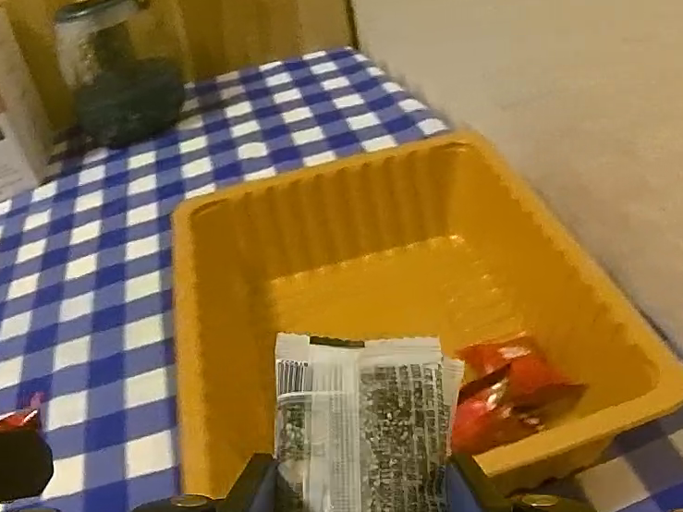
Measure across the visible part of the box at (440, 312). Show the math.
Actual span ~ 23.4 cm
Edge pixels: (175, 319), (636, 307)
Span in the image = sqrt((636 - 175)**2 + (319 - 307)**2) = 461 px
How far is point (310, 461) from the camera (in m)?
0.139
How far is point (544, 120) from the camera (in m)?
0.454
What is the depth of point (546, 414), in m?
0.339
